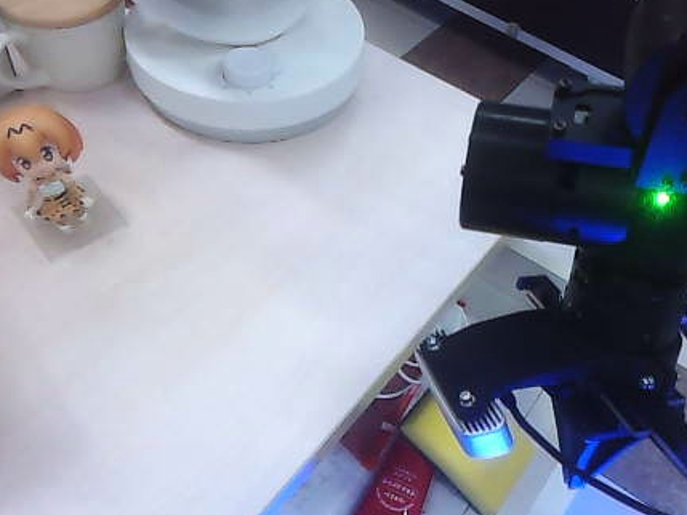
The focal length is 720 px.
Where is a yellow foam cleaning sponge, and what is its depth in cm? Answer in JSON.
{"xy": [479, 472], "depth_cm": 59.3}
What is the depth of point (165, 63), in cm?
59.6
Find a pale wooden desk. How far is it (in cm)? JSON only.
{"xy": [236, 304], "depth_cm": 52.0}
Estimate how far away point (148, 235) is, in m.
0.551
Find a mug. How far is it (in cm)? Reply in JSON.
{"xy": [42, 21], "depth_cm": 57.3}
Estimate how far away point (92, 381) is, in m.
0.472
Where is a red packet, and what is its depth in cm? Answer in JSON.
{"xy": [393, 501], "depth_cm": 59.1}
